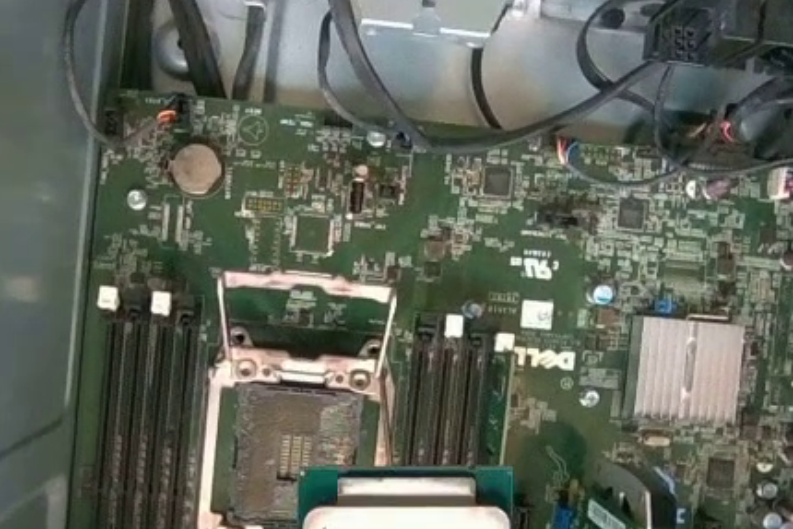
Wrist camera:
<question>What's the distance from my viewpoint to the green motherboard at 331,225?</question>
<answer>That's 30.7 cm.</answer>
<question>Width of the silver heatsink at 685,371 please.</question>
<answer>4.8 cm, roughly.</answer>
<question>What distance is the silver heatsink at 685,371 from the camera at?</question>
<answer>Roughly 30.4 cm.</answer>
